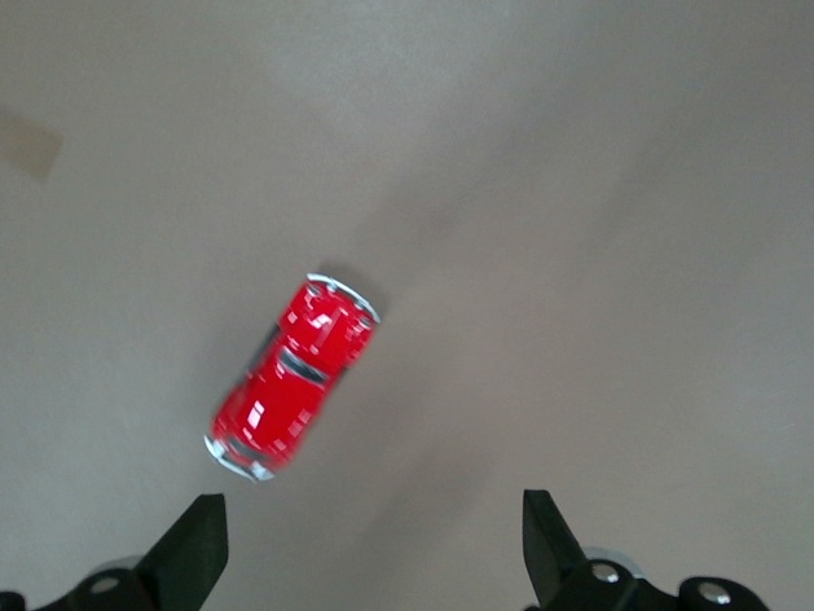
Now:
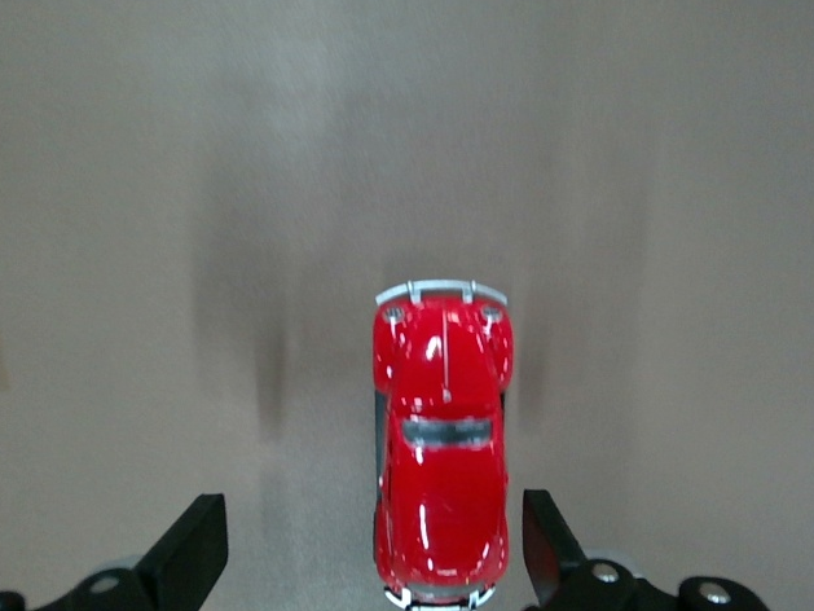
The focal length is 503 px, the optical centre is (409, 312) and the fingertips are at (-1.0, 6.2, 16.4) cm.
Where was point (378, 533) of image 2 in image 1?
[228, 403]
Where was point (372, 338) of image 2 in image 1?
[292, 295]
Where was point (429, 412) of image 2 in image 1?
[299, 352]
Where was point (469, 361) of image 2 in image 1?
[338, 340]
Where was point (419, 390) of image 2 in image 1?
[302, 338]
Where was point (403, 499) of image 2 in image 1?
[257, 391]
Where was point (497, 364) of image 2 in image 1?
[351, 351]
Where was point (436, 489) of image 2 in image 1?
[279, 396]
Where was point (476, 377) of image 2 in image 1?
[336, 351]
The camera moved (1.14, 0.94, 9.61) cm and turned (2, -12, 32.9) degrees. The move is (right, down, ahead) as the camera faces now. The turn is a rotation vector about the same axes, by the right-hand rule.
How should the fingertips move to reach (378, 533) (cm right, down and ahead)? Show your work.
In image 1: (228, 403)
Lens distortion: small
Without the rotation = (228, 403) rotated by (-2, 12, -32.9) degrees = (413, 469)
Shift in y = 469 - 533 = -64 px
Pixels from centre = 469 - 312 = 157 px
Depth = (focal length × move down - pixels from centre × move ahead) / shift = (503 × 0.94 - 157 × 9.61) / (-64) = (472.82 - 1508.77) / (-64) = -1035.95 / (-64) = 16.2 cm
Right of the camera = (x - centre x) × depth / focal length = (378 - 409) × 16.2 / 503 = -1.0 cm
Down from the camera = (y - centre y) × depth / focal length = (533 - 312) × 16.2 / 503 = 7.1 cm
From the fingertips = (right, down, depth) - fingertips = (-1.0, 7.1, 16.2) - (-1.0, 6.2, 16.4) = (0.0, 0.9, -0.2) cm
Between the fingers? yes
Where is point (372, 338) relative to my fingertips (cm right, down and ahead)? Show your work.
In image 1: (292, 295)
Lens distortion: small
Without the rotation = (292, 295) rotated by (-2, 12, -32.9) degrees = (408, 347)
Shift in x = 408 - 372 = 36 px
Pixels from centre = 408 - 409 = -1 px
Depth = (focal length × move right - pixels from centre × move ahead) / shift = (503 × 1.14 - (-1) × 9.61) / 36 = (573.42 - (-9.61)) / 36 = 583.03 / 36 = 16.2 cm
Right of the camera = (x - centre x) × depth / focal length = (372 - 409) × 16.2 / 503 = -1.2 cm
Down from the camera = (y - centre y) × depth / focal length = (338 - 312) × 16.2 / 503 = 0.8 cm
From the fingertips = (right, down, depth) - fingertips = (-1.2, 0.8, 16.2) - (-1.0, 6.2, 16.4) = (-0.2, -5.4, -0.2) cm
Between the fingers? no
